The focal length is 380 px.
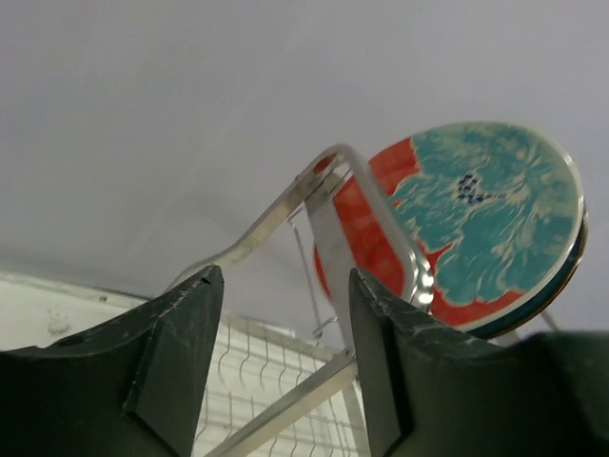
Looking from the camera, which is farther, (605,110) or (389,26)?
(605,110)

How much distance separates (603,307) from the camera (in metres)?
0.779

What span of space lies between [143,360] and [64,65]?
1.295 feet

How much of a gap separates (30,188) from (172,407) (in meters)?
0.463

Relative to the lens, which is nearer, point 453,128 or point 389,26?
point 453,128

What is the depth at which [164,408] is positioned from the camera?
88 millimetres

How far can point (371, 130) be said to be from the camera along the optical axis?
512mm

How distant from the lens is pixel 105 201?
476mm

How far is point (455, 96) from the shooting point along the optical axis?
1.709 ft

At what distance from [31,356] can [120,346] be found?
0.025 m

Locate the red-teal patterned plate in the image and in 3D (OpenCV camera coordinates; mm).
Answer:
(475, 224), at (138, -6, 288)

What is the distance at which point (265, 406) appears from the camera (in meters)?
0.613

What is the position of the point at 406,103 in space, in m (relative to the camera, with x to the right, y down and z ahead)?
(0.149, -0.175, 0.505)

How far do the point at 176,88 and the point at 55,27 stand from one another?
115mm

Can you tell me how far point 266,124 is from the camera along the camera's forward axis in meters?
0.459

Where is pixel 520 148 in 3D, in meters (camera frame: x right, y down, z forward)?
(0.178, -0.067, 0.295)

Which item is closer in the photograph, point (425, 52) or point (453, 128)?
point (453, 128)

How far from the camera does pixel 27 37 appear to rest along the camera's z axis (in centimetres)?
34.1
